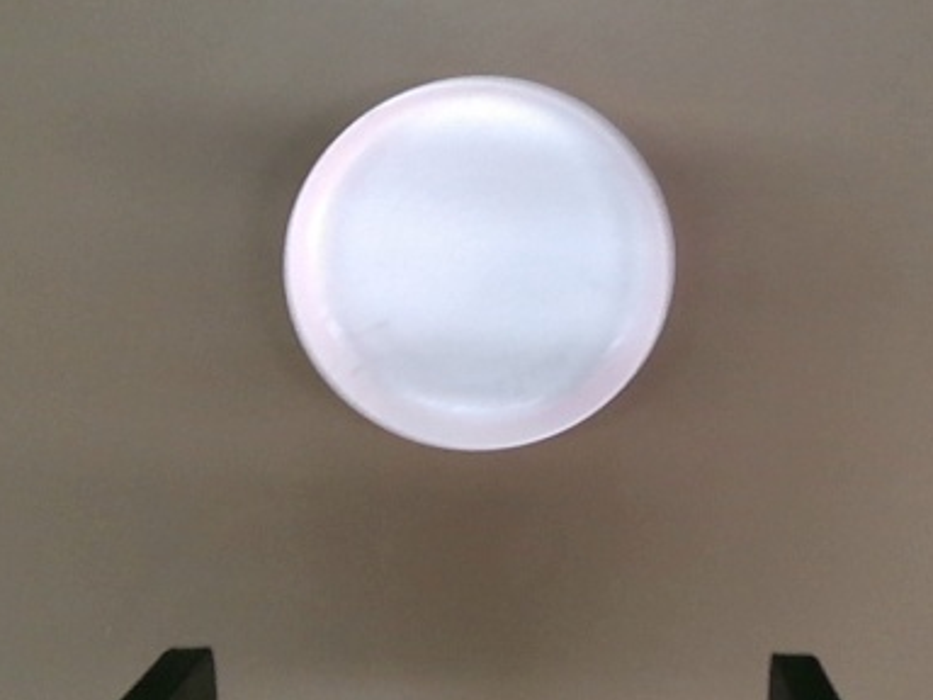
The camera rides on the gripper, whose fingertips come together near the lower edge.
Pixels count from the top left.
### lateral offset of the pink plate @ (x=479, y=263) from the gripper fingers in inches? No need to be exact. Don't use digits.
Left by one inch

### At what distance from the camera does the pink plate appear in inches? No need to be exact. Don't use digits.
Nineteen inches

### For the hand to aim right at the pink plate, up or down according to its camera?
Up

